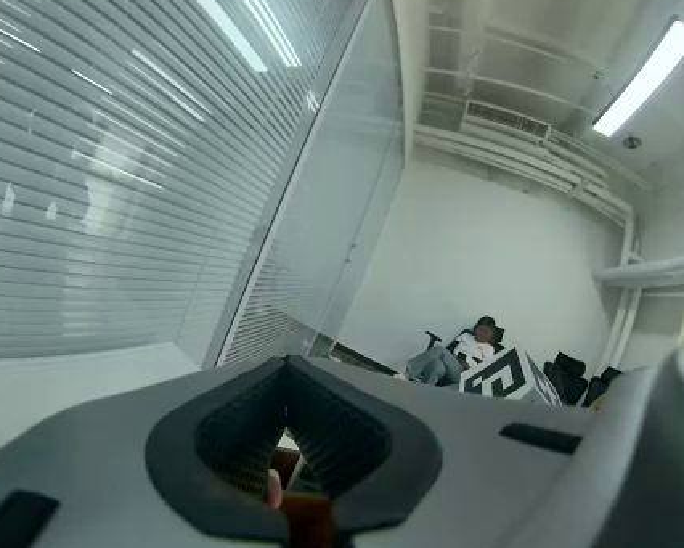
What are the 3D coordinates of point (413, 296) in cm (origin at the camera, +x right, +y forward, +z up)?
(78.7, 273.3, -25.4)

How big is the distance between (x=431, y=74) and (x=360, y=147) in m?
2.068

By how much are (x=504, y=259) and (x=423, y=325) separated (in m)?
1.180

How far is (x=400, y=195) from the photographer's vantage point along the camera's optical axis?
8.960ft

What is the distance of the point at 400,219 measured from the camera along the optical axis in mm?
2732

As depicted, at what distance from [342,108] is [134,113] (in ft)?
2.466

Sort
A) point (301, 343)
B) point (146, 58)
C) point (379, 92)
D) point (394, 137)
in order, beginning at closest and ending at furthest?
1. point (146, 58)
2. point (379, 92)
3. point (301, 343)
4. point (394, 137)

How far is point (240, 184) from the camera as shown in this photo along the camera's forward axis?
19.38 inches

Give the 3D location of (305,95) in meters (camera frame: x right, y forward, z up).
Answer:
(-0.081, 0.561, 0.496)

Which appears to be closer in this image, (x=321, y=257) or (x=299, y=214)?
(x=299, y=214)

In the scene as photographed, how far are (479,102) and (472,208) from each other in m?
1.149

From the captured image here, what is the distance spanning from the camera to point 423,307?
2728mm

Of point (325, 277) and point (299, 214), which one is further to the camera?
point (325, 277)

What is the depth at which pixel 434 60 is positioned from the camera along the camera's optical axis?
2.012 metres

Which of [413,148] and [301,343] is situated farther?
[413,148]

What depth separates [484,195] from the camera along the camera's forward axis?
2653 millimetres

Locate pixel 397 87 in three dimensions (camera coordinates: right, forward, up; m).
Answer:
(0.432, 1.359, 1.217)

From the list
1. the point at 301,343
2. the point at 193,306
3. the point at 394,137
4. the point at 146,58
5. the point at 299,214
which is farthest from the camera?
the point at 394,137

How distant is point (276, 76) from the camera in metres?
0.435

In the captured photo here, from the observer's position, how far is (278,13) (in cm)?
33.9

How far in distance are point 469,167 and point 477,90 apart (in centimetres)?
88.8

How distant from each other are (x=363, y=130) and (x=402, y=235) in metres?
1.780

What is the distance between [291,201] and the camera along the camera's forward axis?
71.1cm
